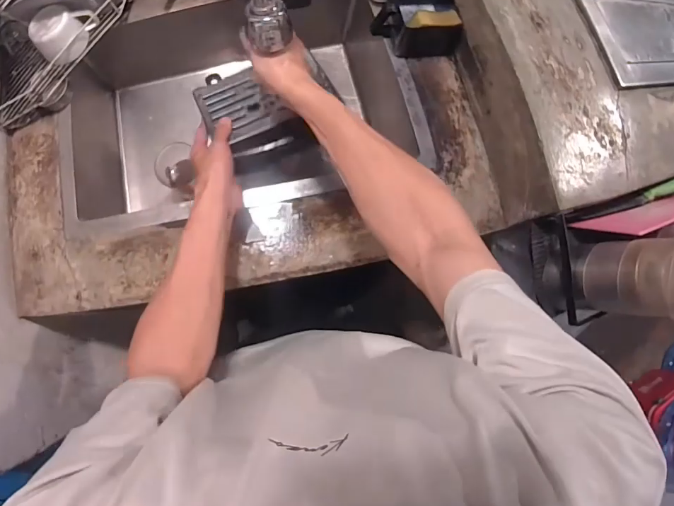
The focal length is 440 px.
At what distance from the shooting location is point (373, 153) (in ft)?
1.33

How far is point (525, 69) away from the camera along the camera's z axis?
1.657 feet

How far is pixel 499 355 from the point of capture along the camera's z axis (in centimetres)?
27.3

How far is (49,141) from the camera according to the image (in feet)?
1.93

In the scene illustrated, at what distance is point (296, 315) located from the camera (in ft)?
4.41

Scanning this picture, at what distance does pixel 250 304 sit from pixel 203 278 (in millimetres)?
876

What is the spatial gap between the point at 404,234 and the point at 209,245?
220 mm

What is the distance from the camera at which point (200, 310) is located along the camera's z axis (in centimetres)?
43.4

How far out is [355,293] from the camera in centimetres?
139.8

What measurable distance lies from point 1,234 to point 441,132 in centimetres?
73.0

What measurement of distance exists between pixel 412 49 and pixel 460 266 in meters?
0.45

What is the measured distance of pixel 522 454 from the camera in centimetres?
20.1

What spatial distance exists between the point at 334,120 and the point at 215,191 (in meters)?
0.17

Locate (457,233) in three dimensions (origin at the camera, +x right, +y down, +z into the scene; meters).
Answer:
(0.104, -0.014, 0.365)

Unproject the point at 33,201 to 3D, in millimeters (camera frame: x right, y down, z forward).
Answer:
(-489, -75, 580)

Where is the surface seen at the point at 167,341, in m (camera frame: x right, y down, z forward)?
(-0.160, 0.090, 0.396)

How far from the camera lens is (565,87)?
51.4 cm

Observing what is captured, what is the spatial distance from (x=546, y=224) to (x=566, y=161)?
10.2cm
